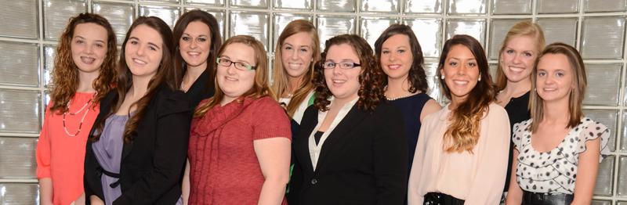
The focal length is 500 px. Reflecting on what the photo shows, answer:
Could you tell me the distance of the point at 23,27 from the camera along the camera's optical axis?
3377 millimetres

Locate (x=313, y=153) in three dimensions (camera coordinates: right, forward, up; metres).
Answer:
(0.00, 2.16, -0.22)

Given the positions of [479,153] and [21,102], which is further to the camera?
[21,102]

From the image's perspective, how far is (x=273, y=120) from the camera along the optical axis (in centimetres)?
196

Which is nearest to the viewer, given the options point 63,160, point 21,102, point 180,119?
point 180,119

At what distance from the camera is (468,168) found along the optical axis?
2141 millimetres

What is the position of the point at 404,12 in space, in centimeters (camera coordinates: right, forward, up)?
(67, 371, 66)

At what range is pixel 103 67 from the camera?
2771 mm

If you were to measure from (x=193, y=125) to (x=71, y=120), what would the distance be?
0.86 metres

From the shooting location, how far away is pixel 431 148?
7.42 ft

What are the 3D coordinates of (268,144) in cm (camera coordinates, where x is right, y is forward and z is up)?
(-17, 192, -16)

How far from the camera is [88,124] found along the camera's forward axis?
2.54 metres

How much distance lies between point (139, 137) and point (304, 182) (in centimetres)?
71

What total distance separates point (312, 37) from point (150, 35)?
1002mm

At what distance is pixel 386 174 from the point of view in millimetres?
2029

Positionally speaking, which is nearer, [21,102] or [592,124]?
[592,124]

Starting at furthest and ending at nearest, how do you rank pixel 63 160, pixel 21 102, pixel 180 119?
pixel 21 102, pixel 63 160, pixel 180 119

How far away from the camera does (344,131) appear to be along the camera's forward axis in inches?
82.7

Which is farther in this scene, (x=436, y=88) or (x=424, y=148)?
(x=436, y=88)

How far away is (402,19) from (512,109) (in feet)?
4.26

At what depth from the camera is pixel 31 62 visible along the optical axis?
341cm

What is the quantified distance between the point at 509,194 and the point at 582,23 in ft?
5.59

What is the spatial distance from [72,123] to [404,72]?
174 cm
